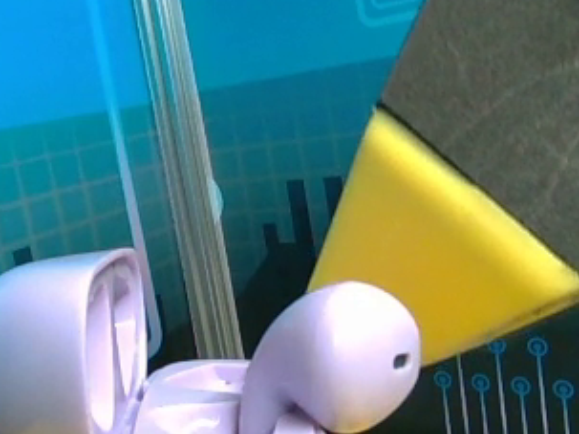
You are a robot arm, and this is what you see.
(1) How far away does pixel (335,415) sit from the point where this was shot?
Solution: 7.4 cm.
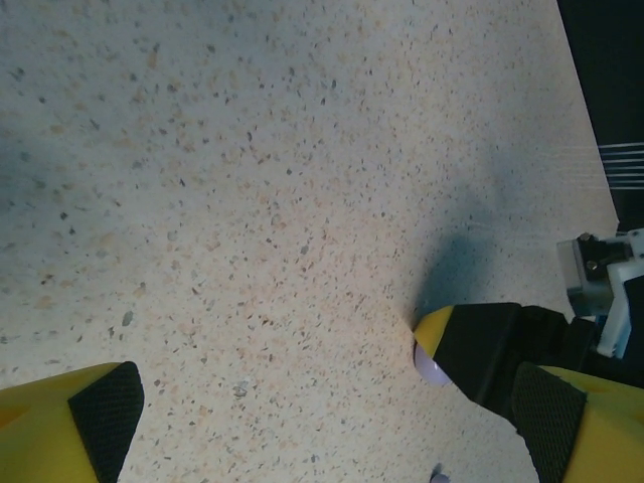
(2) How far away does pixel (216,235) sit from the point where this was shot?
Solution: 16.1 cm.
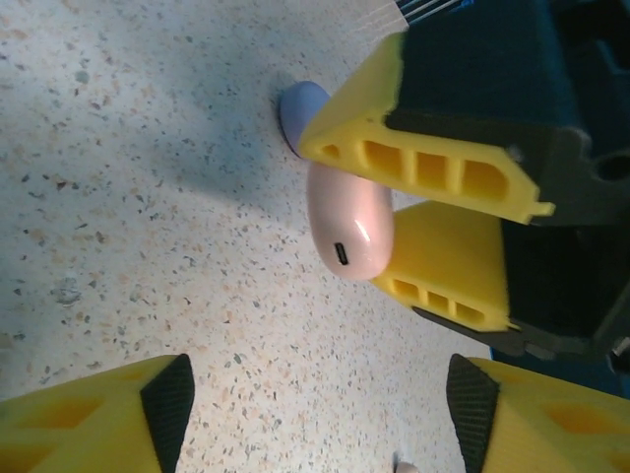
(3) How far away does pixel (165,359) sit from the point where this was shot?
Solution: 8.6 cm.
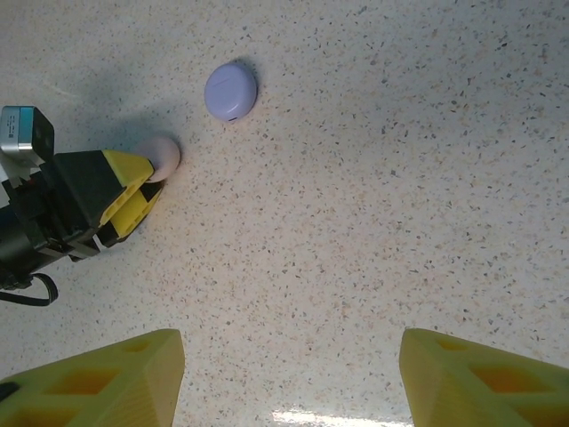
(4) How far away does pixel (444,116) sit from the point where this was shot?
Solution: 22.9 cm.
